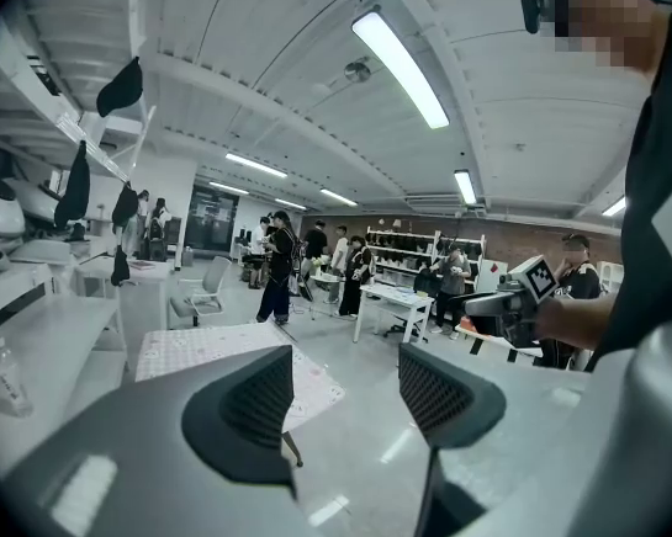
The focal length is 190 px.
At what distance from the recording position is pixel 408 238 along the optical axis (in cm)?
415.2

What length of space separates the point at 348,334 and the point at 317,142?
2801 millimetres

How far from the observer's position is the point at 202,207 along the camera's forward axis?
14.629 ft

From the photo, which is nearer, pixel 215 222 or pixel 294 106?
pixel 294 106

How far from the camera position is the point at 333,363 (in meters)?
1.872

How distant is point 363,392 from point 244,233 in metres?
4.918

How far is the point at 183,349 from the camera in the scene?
2.218ft

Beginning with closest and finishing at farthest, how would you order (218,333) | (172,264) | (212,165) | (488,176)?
(218,333), (488,176), (172,264), (212,165)

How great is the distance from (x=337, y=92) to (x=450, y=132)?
1414 millimetres

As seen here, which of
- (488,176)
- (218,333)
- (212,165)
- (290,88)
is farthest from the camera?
(212,165)

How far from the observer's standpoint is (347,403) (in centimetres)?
134.3

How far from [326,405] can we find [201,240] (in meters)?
5.708

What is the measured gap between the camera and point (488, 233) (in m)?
3.052

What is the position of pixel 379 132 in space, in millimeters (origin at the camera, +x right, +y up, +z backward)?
(566, 1807, -2066)

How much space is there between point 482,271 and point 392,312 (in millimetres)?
2251

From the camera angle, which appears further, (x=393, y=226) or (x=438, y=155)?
(x=393, y=226)

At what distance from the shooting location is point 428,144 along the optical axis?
2.033 metres

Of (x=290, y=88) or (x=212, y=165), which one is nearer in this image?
(x=290, y=88)

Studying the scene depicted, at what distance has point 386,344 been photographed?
245.2 cm

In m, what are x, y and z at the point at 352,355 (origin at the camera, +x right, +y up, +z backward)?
(0.180, -1.019, -2.091)

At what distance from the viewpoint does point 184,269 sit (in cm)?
385.6

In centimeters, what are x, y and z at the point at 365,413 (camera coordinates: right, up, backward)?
(21.6, -112.7, -125.3)

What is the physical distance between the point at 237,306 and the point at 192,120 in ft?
10.370
